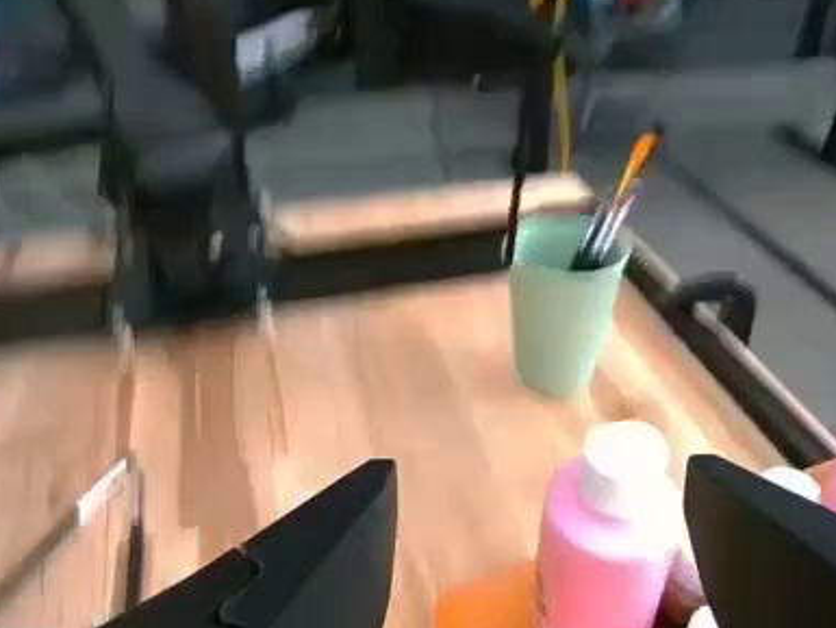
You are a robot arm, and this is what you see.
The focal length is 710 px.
How far away from the viewer does the mint-green cup at pixel (565, 298) sit in centimetres? 44.3
Where does the mint-green cup at pixel (565, 298) sit, left or right, with respect to the gripper? right
